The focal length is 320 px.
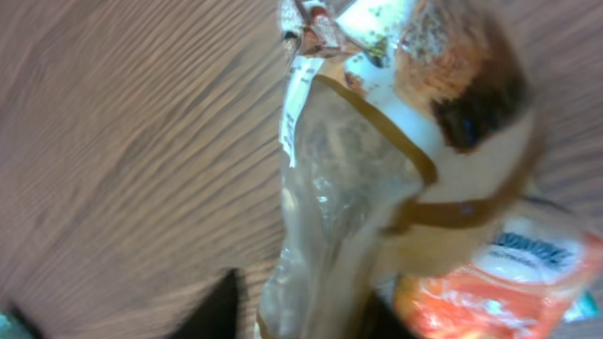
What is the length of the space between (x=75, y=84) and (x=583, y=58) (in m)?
0.304

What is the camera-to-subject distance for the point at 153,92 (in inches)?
8.35

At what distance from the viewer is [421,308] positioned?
0.487 ft

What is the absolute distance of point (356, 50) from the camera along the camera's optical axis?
15.0 cm

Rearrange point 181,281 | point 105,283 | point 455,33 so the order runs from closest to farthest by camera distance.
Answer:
1. point 455,33
2. point 181,281
3. point 105,283

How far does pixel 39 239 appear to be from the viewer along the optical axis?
0.314m

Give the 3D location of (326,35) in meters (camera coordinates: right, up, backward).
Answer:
(0.012, 0.066, -0.156)

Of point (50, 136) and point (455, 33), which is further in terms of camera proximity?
point (50, 136)

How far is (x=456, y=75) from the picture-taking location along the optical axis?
0.456 feet

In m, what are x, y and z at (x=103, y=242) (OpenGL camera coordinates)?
(-0.175, -0.065, -0.279)

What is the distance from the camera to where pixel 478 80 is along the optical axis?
13.7 centimetres

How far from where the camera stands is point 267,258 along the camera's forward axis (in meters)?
0.220

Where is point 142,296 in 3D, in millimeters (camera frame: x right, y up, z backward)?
(-142, -113, -282)

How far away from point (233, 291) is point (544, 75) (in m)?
0.153

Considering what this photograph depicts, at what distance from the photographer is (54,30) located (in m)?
0.227

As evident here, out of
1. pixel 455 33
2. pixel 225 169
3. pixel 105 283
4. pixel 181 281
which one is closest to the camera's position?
pixel 455 33

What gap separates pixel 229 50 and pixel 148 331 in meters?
0.268

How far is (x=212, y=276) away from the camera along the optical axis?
0.245 metres

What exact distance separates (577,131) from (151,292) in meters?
0.314

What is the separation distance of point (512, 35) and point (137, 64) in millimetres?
213

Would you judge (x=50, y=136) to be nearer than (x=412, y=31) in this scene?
No

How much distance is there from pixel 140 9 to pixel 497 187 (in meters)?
0.226

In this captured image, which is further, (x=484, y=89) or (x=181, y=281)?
(x=181, y=281)
